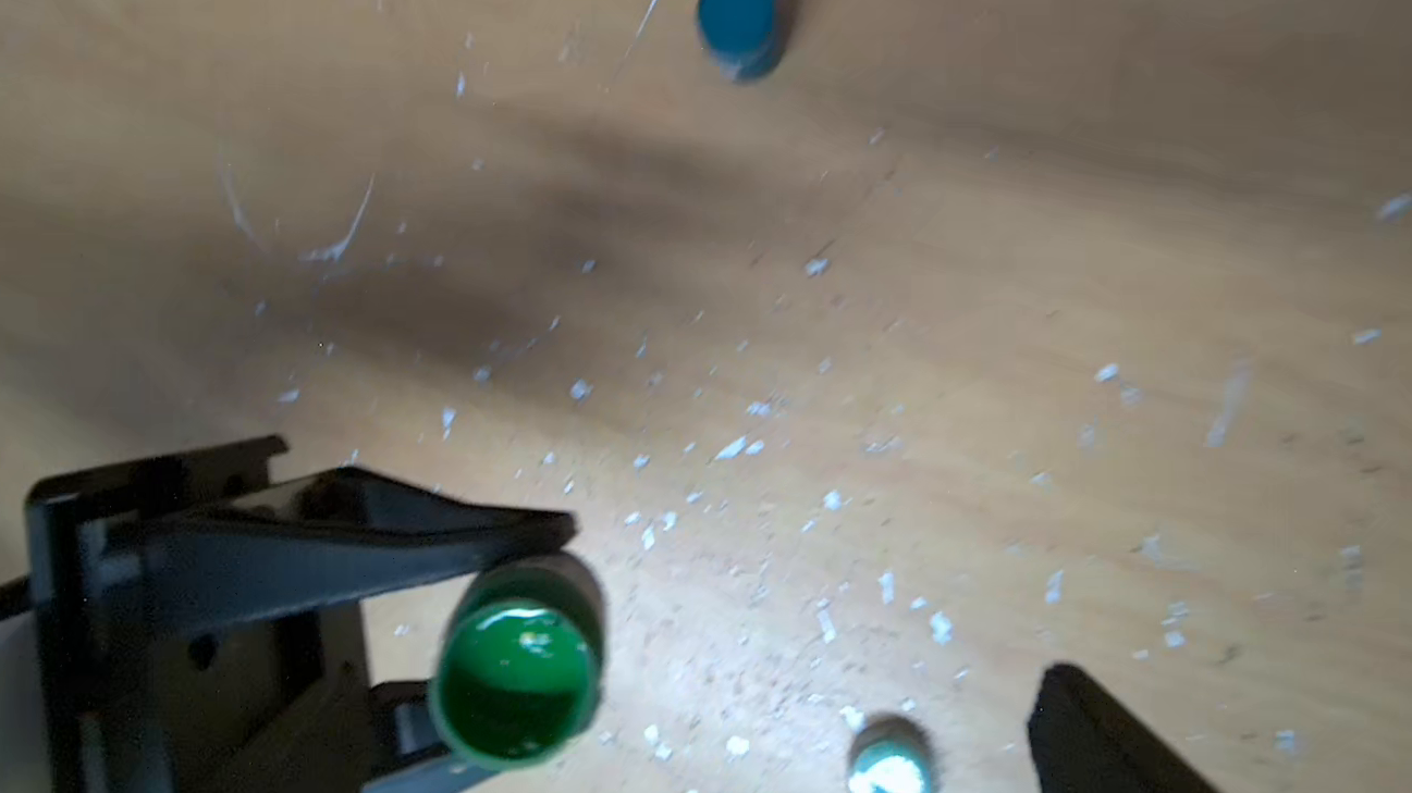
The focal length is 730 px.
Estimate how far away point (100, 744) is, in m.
0.147
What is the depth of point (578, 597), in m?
0.146
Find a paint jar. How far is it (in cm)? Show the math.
Pixel: (518, 670)
Opposite edges: (444, 637), (601, 682)
Apparent span = √((601 - 444)² + (682 - 637)²) = 163 px
Physical span ≈ 3.0 cm
Distance = focal length × physical span / apparent span = 730 × 3.0 / 163 = 13.4 cm
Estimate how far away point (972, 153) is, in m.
0.299
